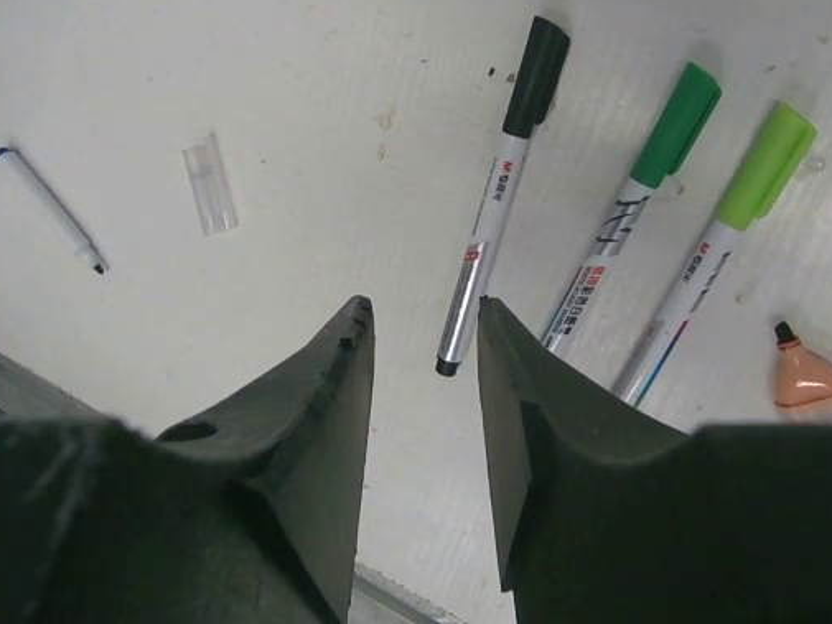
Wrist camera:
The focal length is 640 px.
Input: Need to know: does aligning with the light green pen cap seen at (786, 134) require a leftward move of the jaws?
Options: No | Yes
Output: No
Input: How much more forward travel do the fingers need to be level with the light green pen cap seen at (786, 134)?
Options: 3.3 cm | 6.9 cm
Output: 6.9 cm
